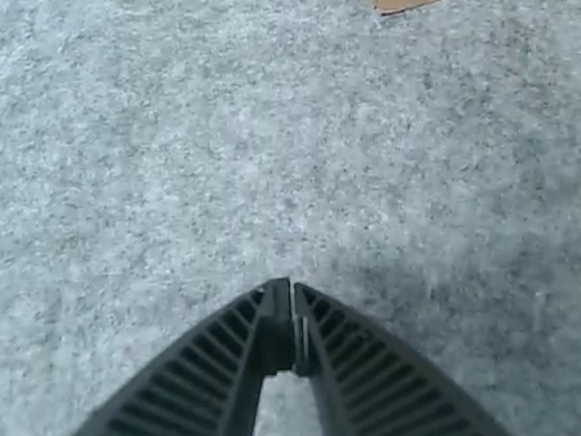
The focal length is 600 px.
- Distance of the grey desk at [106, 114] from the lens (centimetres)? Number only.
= 20.5
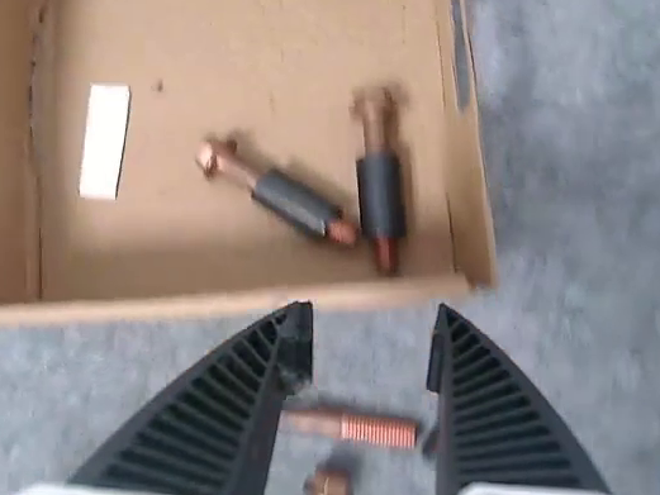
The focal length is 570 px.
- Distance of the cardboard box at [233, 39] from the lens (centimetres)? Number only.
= 25.5
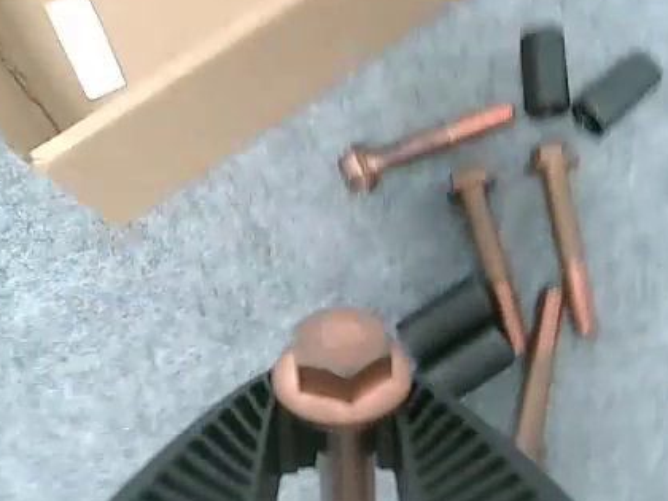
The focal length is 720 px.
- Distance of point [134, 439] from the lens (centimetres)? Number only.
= 27.9
